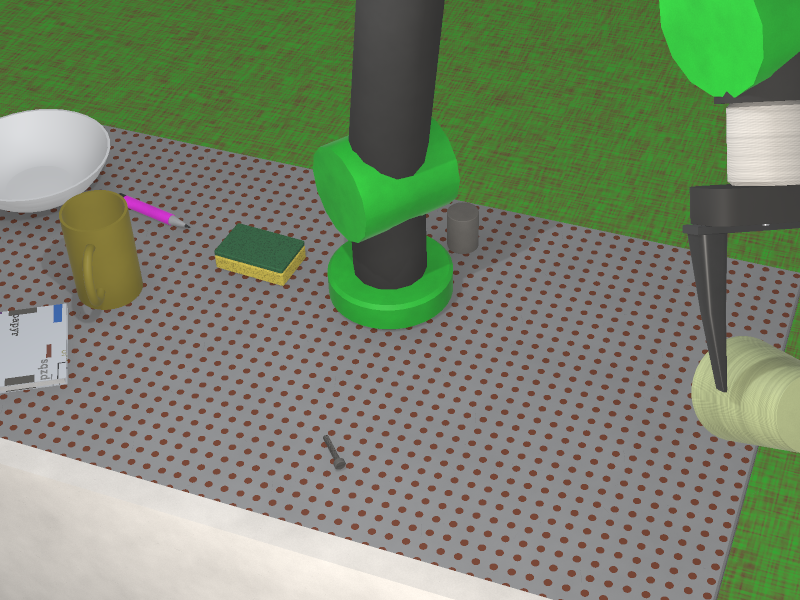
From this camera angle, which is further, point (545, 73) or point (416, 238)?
point (545, 73)

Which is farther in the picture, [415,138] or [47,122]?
[47,122]

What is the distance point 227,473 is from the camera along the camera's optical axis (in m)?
1.372

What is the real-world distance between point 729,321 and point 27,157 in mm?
874

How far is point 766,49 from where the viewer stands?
37.02 inches

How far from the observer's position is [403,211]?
1432 millimetres

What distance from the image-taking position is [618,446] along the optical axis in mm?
1382

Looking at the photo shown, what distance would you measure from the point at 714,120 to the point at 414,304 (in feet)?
5.272

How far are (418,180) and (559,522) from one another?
14.46 inches

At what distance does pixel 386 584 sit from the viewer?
86.1 centimetres

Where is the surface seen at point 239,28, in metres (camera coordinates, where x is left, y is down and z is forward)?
(0.369, -0.624, 3.260)

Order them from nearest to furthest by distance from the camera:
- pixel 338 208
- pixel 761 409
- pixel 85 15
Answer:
1. pixel 761 409
2. pixel 338 208
3. pixel 85 15

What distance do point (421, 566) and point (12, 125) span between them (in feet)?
3.572

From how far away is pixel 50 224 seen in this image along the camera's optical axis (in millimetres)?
1673

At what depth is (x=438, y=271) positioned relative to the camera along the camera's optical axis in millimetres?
1533

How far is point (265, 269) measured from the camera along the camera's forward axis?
5.154 ft

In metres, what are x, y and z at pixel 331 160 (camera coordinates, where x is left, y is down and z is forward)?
(0.069, -0.140, 1.423)
